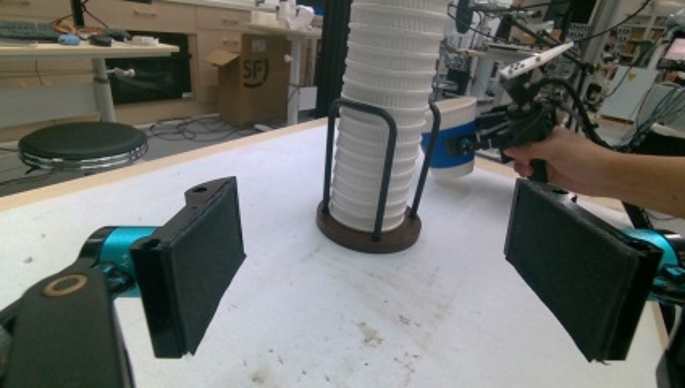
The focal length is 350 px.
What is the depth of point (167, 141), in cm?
219.4
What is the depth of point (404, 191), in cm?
32.7
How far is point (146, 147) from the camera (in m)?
1.108
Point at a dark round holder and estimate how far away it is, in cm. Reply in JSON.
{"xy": [378, 241], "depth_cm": 31.9}
